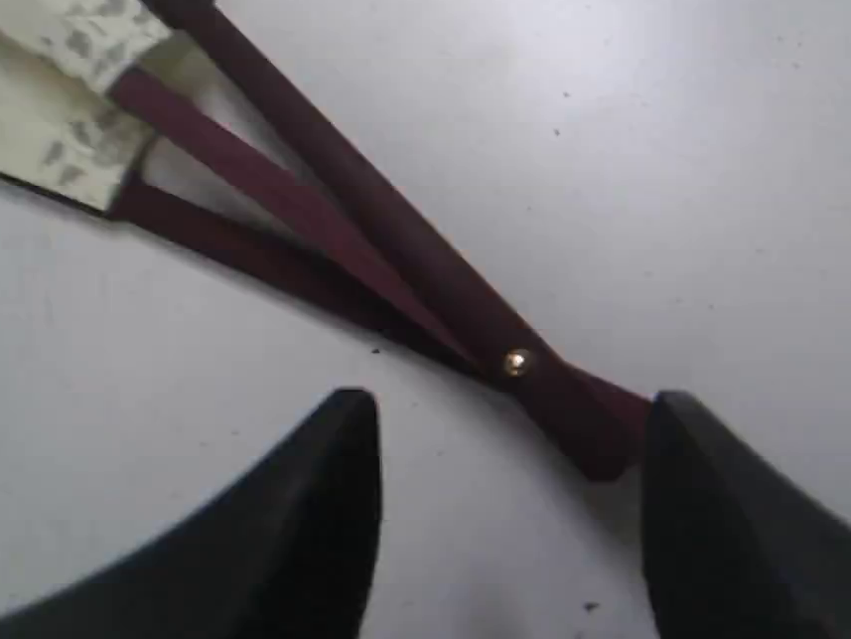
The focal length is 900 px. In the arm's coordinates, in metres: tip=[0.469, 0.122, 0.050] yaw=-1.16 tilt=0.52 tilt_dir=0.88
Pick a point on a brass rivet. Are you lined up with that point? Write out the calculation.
Brass rivet: at (515, 362)
Spot straight below the gripper: (585, 423)
Error right in the image ≈ -0.015 m
Error up in the image ≈ 0.012 m
Image right, in the arm's axes = (cos(yaw), sin(yaw)) = (cos(-1.16), sin(-1.16)) = (0.399, -0.917)
Image up, in the arm's axes = (-sin(yaw), cos(yaw)) = (0.917, 0.399)
Move = error right × image right + error up × image up = -0.015 × (0.399, -0.917) + 0.012 × (0.917, 0.399) = (0.005, 0.019) m
Target = tip + move = (0.469, 0.122) + (0.005, 0.019) = (0.474, 0.141) m
Distance to move = √(0.005² + 0.019²) = 0.01965 m
Lined up (within 0.02 m)? 0.01965 < 0.02, so yes
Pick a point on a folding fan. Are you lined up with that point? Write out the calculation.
Folding fan: at (312, 210)
Spot straight below the gripper: (585, 423)
Error right in the image ≈ -0.059 m
Error up in the image ≈ 0.044 m
Image right, in the arm's axes = (cos(yaw), sin(yaw)) = (cos(-1.16), sin(-1.16)) = (0.399, -0.917)
Image up, in the arm's axes = (-sin(yaw), cos(yaw)) = (0.917, 0.399)
Move = error right × image right + error up × image up = -0.059 × (0.399, -0.917) + 0.044 × (0.917, 0.399) = (0.017, 0.072) m
Target = tip + move = (0.469, 0.122) + (0.017, 0.072) = (0.486, 0.194) m
Distance to move = √(0.017² + 0.072²) = 0.074 m
Lined up (within 0.02 m)? 0.074 ≥ 0.02, so no
